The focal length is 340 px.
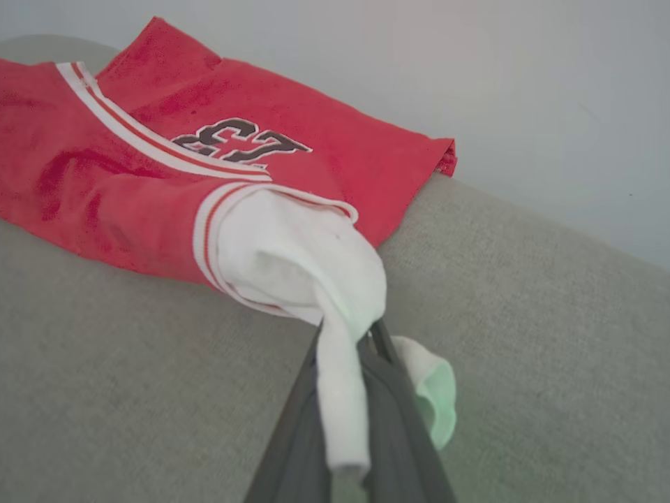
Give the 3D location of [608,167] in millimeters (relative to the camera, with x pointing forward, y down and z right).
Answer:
(334, -84, 274)

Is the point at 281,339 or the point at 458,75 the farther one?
the point at 458,75

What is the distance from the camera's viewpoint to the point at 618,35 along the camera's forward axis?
0.849ft

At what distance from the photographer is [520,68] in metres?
0.31

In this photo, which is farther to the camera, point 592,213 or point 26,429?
point 592,213

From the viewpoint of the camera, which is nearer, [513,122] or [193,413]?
[193,413]

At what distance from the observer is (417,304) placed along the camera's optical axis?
219mm

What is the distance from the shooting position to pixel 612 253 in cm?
25.6

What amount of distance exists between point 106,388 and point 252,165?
0.534 feet

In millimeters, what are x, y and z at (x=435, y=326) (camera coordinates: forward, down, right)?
(210, 46, 61)

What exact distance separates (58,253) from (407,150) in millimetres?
275

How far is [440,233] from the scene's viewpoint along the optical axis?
256 mm

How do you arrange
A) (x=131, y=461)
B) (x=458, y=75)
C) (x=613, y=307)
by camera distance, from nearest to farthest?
(x=131, y=461)
(x=613, y=307)
(x=458, y=75)

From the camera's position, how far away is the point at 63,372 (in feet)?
0.64

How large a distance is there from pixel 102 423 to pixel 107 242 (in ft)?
0.36

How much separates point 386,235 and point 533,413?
0.14 meters

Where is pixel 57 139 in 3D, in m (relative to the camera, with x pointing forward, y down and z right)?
(0.237, -0.078, -0.194)

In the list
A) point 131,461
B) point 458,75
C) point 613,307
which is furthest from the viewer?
point 458,75

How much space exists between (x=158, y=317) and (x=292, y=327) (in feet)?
0.27

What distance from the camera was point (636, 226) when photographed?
360mm

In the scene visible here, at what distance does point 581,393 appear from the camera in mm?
191

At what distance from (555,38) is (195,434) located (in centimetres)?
39.2

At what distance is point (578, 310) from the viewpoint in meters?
0.22
